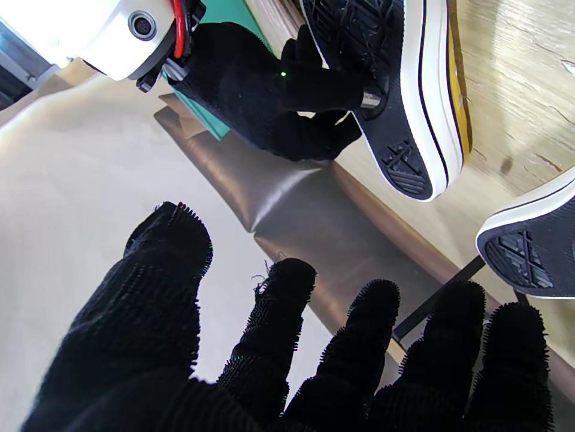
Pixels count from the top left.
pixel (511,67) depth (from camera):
0.185m
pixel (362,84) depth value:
0.212m
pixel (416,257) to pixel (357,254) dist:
0.096m
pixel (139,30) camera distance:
0.179m
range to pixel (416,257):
0.521m
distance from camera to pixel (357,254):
0.560m
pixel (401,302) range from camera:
0.502m
